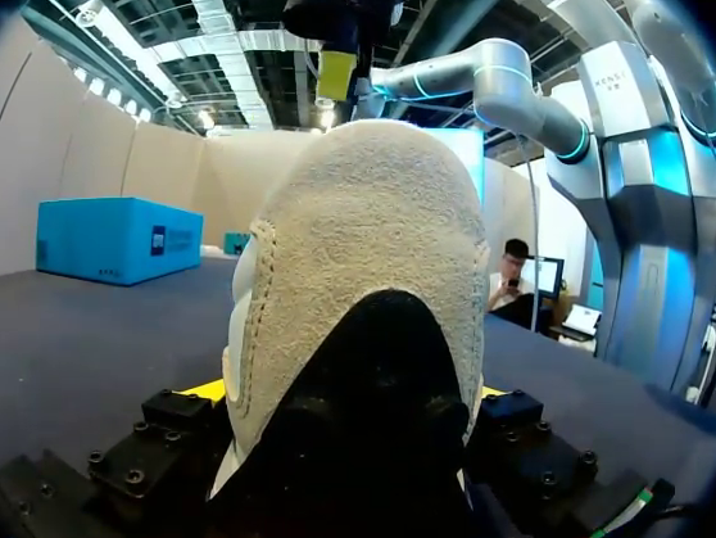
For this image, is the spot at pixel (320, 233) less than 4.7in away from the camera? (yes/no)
Yes
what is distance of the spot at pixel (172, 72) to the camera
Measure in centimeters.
Approximately 313.5cm
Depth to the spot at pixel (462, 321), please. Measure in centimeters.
Approximately 7.4cm
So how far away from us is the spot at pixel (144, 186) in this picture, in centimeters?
Approximately 186.8cm
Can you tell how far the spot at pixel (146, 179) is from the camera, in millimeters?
Approximately 1872mm
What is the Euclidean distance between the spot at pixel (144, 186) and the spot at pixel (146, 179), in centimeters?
Approximately 7.7cm
